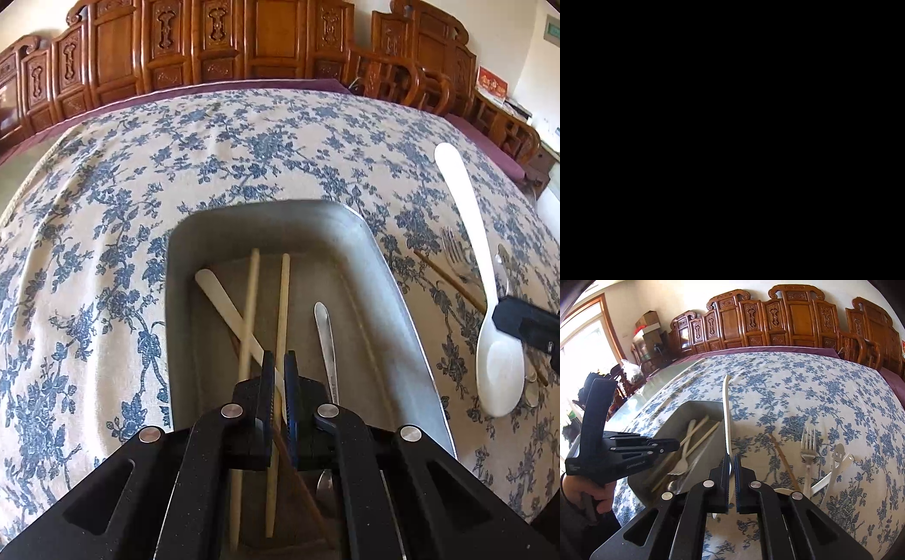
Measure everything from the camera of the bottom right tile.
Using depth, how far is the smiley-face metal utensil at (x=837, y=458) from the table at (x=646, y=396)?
0.743 metres

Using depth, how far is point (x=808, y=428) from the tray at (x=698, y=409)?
0.226 metres

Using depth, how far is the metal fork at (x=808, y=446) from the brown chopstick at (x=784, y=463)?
0.052 metres

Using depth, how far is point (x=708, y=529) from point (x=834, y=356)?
1.128 metres

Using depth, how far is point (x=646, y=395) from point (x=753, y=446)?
0.625 metres

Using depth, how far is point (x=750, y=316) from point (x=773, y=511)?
1.424 metres

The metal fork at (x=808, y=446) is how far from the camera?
0.190 metres

